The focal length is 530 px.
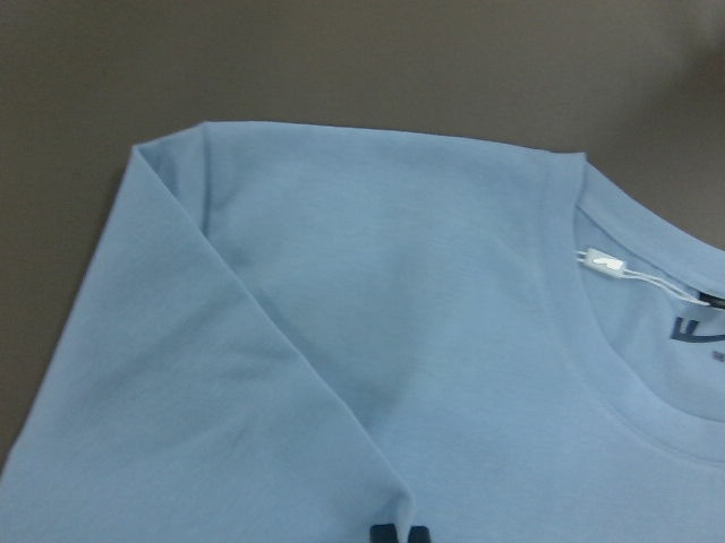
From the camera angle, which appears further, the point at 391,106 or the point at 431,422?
the point at 391,106

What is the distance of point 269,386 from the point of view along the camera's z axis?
0.630ft

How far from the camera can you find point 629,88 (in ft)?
0.87

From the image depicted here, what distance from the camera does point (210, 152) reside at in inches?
8.41

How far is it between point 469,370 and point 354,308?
5.3 cm

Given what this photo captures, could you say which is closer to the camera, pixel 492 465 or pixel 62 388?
pixel 62 388

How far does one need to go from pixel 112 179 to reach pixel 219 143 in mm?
43

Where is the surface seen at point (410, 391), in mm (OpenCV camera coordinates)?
(19, 46, 207)

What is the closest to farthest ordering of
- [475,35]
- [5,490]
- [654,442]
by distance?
[5,490] < [654,442] < [475,35]

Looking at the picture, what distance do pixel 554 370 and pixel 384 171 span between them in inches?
4.35

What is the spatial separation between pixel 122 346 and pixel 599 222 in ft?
0.68

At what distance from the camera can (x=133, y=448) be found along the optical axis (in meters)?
0.18

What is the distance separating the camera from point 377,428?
201mm

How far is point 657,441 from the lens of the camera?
0.22 meters

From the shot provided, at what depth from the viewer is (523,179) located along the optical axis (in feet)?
0.79

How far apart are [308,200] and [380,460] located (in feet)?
0.34

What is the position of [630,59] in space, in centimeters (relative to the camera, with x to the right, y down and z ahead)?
(13.7, -11.0, 26.9)

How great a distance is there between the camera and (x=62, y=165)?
0.20 metres

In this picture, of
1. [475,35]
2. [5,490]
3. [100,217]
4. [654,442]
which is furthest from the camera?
[475,35]

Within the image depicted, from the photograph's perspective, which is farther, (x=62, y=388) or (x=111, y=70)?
(x=111, y=70)

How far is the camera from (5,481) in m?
0.17

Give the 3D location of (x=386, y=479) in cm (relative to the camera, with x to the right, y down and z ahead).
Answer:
(0.8, 7.2, 18.5)

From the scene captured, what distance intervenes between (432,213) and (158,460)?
0.468 ft
